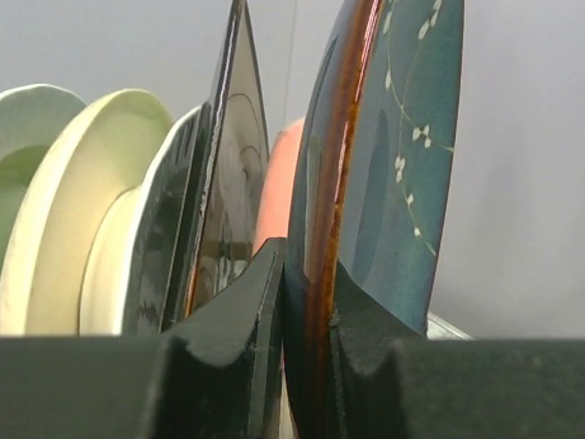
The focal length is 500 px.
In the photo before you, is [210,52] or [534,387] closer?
[534,387]

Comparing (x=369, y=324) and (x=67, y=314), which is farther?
(x=67, y=314)

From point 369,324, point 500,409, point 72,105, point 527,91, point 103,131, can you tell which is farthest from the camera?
point 527,91

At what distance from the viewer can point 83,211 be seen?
203mm

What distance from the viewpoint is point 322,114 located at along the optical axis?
0.098 meters

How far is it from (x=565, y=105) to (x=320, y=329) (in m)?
0.475

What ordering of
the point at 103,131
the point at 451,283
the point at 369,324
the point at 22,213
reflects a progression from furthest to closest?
1. the point at 451,283
2. the point at 103,131
3. the point at 22,213
4. the point at 369,324

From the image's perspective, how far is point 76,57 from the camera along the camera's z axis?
405 millimetres

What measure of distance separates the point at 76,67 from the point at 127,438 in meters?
0.437

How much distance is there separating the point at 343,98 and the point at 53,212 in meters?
0.134

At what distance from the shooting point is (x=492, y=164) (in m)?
0.545

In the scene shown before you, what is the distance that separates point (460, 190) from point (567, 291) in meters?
0.165

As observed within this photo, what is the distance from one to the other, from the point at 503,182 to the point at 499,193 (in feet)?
0.052

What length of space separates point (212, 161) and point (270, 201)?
0.100 feet

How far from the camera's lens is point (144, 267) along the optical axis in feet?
0.600

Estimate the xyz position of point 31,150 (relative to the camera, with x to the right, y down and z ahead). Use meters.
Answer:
(-0.125, -0.033, 0.238)

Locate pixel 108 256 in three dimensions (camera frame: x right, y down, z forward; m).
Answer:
(-0.077, 0.015, 0.211)

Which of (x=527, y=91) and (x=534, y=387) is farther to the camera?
(x=527, y=91)

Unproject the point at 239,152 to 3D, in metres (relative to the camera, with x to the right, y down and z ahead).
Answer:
(-0.026, -0.033, 0.245)

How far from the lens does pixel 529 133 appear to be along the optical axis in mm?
503

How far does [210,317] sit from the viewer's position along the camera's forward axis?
0.089m

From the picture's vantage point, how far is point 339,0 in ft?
1.860

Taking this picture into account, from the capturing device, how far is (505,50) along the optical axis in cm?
47.9
